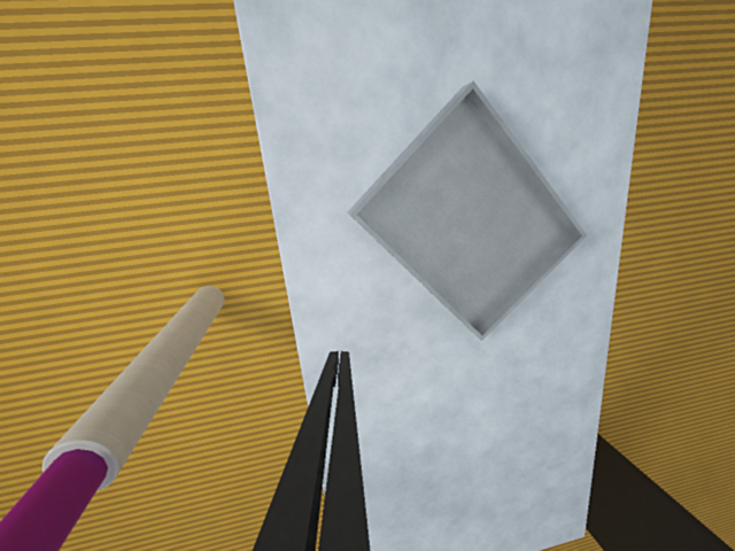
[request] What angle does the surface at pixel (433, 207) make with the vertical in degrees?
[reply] ~90 deg
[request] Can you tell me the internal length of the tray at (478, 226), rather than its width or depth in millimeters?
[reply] ~266 mm
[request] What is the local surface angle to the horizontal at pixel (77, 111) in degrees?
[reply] ~0 deg
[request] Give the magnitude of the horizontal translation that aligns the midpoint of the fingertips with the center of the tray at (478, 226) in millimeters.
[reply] ~221 mm
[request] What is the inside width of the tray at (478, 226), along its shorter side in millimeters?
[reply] ~206 mm
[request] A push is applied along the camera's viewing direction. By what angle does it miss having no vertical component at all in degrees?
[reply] ~71 deg
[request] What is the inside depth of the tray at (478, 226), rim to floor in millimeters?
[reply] ~23 mm
